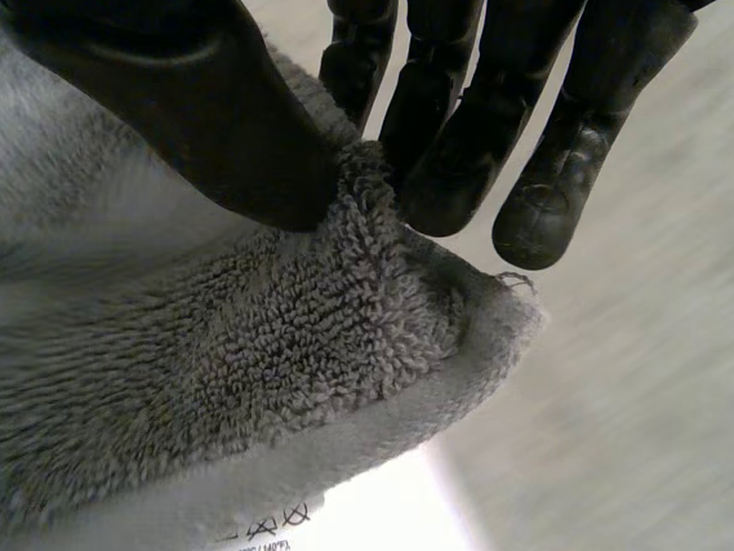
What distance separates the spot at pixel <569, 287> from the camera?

0.557 metres

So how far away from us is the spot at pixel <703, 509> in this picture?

0.495 metres

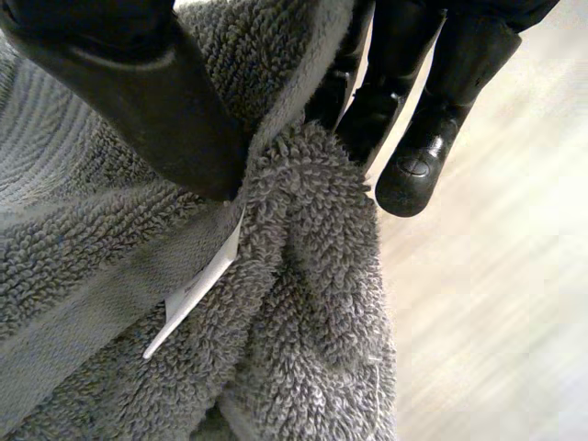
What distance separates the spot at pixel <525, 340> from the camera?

0.442 metres

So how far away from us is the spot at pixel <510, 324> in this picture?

0.444 metres

